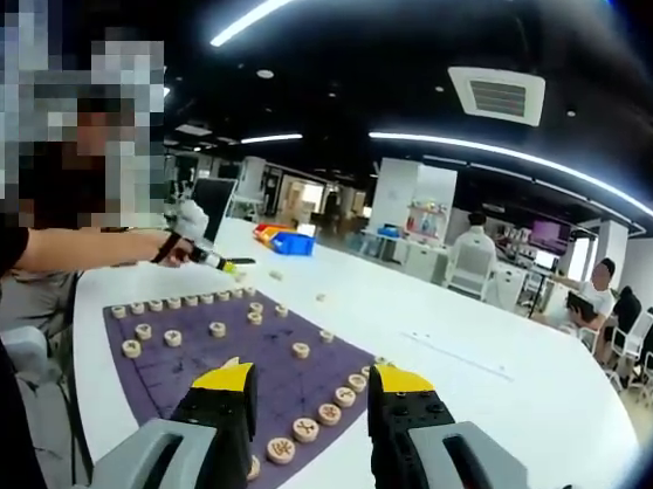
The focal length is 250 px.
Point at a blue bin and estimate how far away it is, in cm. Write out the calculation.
Location: (287, 243)
Edges: (270, 242), (312, 245)
Apparent span = √((312 - 270)² + (245 - 242)²) = 42 px
Actual span ≈ 18.2 cm
Distance from the camera = focal length · actual span / apparent span = 250 · 18.2 / 42 = 108.3 cm
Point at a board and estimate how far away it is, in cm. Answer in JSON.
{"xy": [295, 385], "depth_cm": 29.6}
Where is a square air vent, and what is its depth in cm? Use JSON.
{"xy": [489, 93], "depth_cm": 148.2}
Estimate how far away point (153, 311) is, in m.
0.370
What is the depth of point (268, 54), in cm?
215.1
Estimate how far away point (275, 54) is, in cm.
214.9
